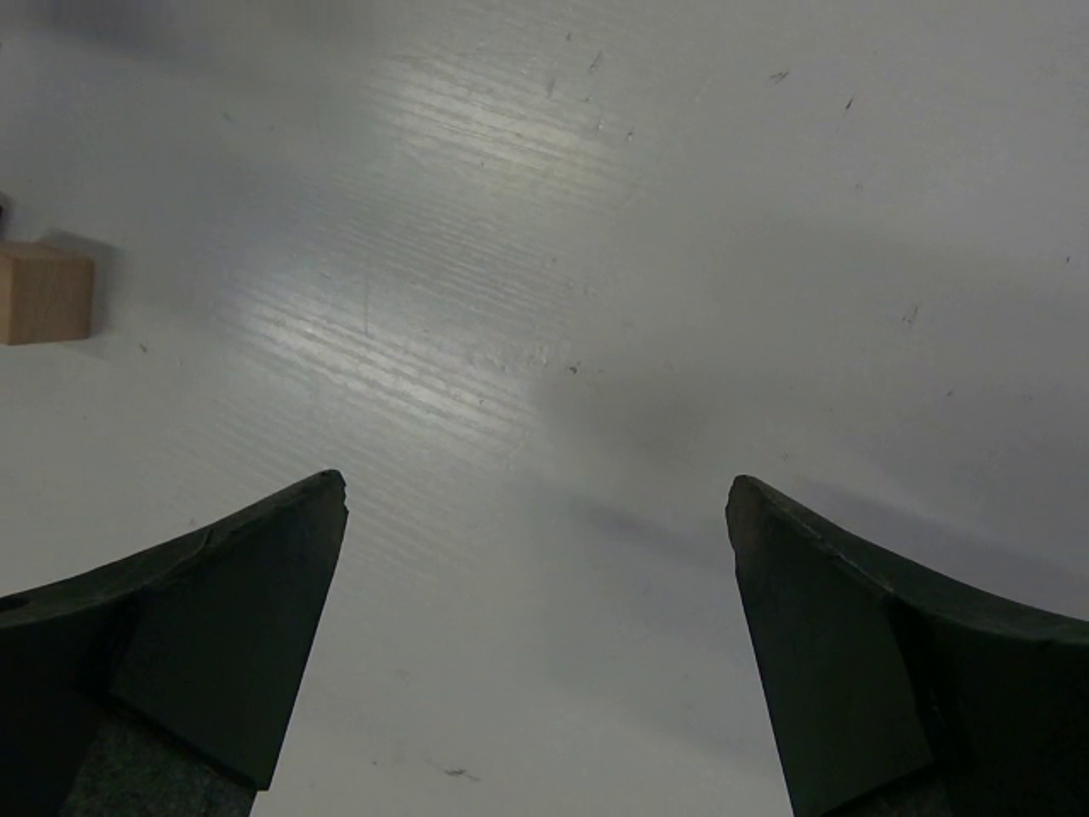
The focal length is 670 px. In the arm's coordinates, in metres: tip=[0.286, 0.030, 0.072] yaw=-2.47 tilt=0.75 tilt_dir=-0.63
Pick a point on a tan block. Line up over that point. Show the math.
Tan block: pixel (43, 291)
Spot straight below the gripper: (592, 434)
Gap right in the image ≈ -0.190 m
Gap up in the image ≈ 0.045 m
Image right, in the arm's axes = (cos(yaw), sin(yaw)) = (cos(-2.47), sin(-2.47)) = (-0.783, -0.622)
Image up, in the arm's axes = (-sin(yaw), cos(yaw)) = (0.622, -0.783)
Move = gap right × image right + gap up × image up = -0.190 × (-0.783, -0.622) + 0.045 × (0.622, -0.783) = (0.177, 0.083) m
Target = tip + move = (0.286, 0.030) + (0.177, 0.083) = (0.463, 0.113) m
Distance to move = √(0.177² + 0.083²) = 0.195 m
Lined up before moving (within 0.02 m)? 0.195 ≥ 0.02, so no
